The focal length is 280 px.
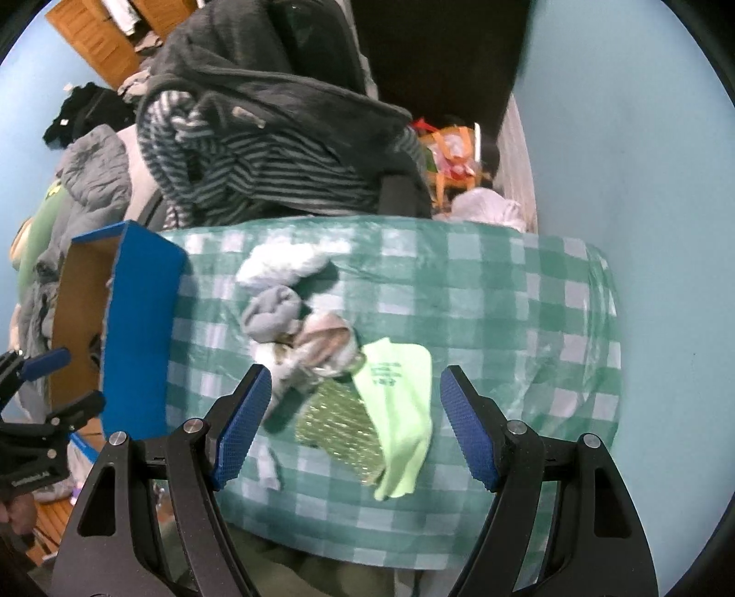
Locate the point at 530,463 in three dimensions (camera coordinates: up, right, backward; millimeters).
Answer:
(-44, 47, -55)

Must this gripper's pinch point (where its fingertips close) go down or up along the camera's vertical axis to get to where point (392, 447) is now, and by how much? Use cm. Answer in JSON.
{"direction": "down", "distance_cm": 9.4}

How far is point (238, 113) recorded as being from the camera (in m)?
0.347

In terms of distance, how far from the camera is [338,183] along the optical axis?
0.478 meters

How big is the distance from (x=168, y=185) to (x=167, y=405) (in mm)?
423

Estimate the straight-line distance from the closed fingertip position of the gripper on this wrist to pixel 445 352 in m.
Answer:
0.156

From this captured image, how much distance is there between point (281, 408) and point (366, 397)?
9.6 centimetres

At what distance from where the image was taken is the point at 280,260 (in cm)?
26.8

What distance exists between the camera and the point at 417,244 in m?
0.289

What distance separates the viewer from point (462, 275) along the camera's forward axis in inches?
10.74

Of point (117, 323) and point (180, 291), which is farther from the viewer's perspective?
point (180, 291)

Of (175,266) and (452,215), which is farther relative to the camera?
(452,215)

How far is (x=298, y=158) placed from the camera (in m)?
0.441

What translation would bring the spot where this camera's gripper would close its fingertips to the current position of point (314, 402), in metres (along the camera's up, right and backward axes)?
(-0.067, -0.042, -0.136)

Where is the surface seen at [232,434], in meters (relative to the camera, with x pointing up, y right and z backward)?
(-0.042, -0.038, -0.074)

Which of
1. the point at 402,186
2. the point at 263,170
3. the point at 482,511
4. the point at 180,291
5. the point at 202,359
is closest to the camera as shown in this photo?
the point at 482,511

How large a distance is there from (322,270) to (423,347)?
0.132 m

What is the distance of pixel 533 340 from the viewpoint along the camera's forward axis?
0.797ft

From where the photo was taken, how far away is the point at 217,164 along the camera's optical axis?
468 millimetres

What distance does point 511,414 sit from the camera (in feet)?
0.754

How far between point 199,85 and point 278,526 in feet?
2.128

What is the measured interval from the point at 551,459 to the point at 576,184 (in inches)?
20.01

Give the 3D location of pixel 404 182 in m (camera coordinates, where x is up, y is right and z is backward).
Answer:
(0.172, 0.073, -0.396)

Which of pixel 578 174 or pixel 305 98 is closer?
pixel 305 98

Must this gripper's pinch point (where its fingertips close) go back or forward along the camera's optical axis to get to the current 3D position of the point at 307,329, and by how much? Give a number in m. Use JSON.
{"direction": "forward", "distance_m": 0.131}

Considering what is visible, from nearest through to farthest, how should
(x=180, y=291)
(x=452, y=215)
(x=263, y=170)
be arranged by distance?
(x=180, y=291), (x=263, y=170), (x=452, y=215)

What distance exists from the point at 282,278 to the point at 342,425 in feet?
0.500
